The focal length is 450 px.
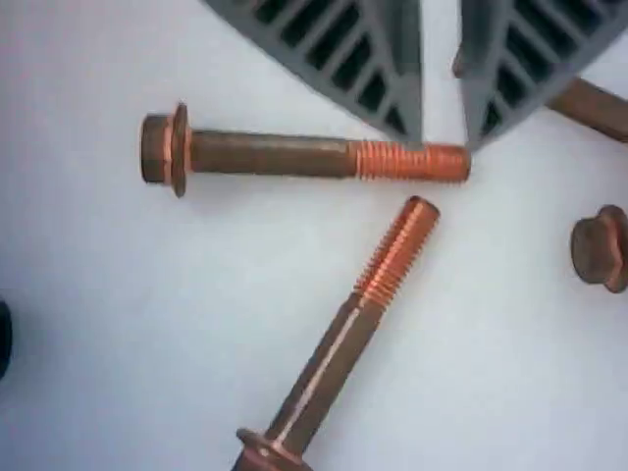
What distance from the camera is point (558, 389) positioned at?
8.51 inches

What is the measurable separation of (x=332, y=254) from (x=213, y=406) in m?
0.09

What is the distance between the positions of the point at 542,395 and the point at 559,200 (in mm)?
94

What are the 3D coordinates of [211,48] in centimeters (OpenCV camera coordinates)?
(-4.3, -8.4, 20.8)

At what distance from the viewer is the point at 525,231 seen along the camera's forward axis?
0.21 m

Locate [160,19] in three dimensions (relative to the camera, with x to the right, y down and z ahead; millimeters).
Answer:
(-66, -97, 206)

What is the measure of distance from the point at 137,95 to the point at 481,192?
16.8cm

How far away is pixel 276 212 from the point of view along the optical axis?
8.34 inches

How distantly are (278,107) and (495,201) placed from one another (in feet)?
0.37

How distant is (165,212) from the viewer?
21.3 cm

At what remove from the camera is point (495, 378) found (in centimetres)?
21.7

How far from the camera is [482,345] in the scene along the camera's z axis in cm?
21.6

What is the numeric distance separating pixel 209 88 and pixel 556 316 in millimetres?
197

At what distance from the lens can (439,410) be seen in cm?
21.8

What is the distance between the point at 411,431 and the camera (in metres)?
0.22

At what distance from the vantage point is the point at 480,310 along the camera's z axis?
21.6cm

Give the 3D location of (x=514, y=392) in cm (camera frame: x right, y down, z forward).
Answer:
(10.2, 7.9, 21.7)
